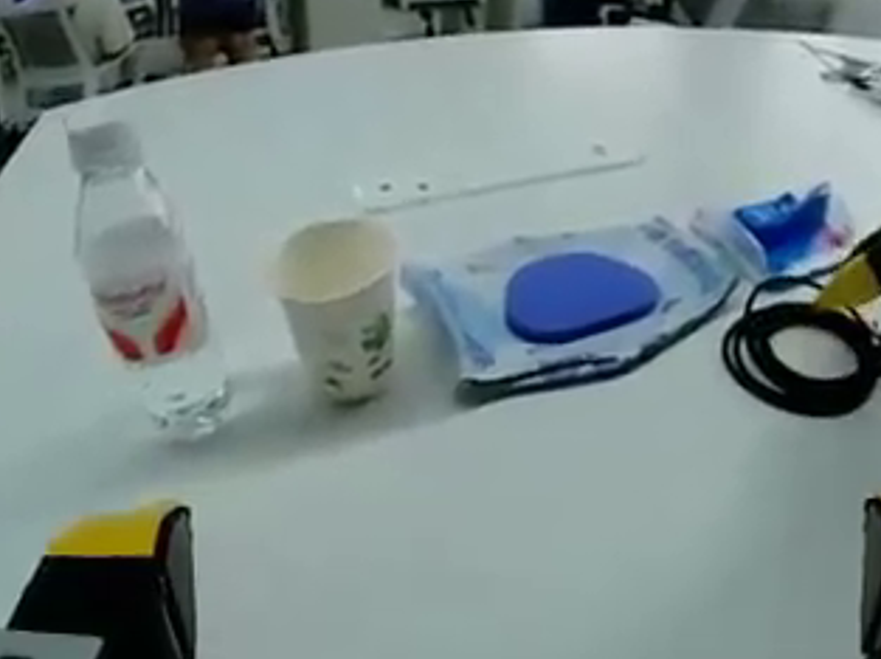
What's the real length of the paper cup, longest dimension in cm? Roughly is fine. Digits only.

10

